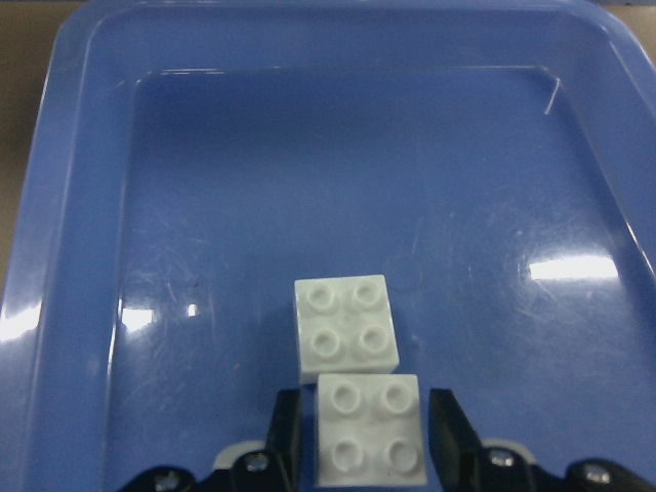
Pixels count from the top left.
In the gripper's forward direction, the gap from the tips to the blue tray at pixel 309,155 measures 2.5in.
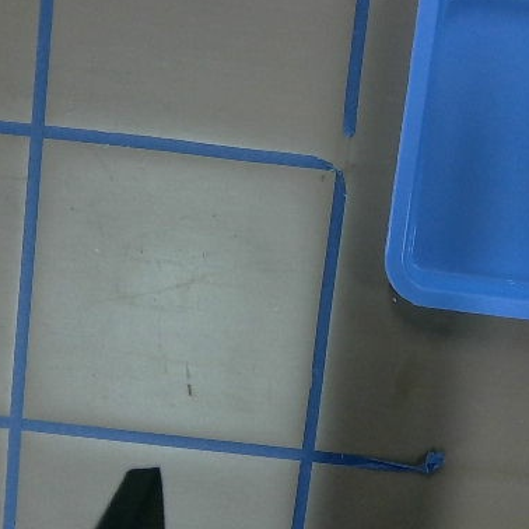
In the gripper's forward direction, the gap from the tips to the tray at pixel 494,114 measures 14.1in.
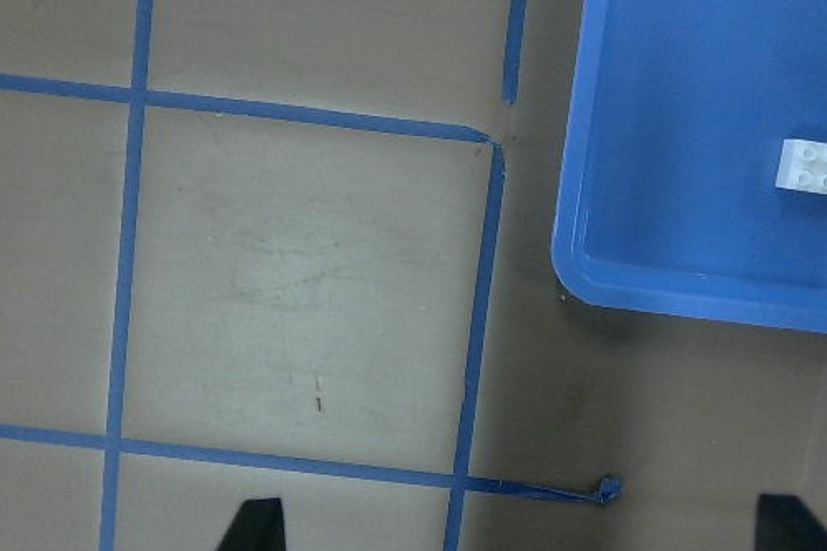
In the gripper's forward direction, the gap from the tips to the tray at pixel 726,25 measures 14.0in.
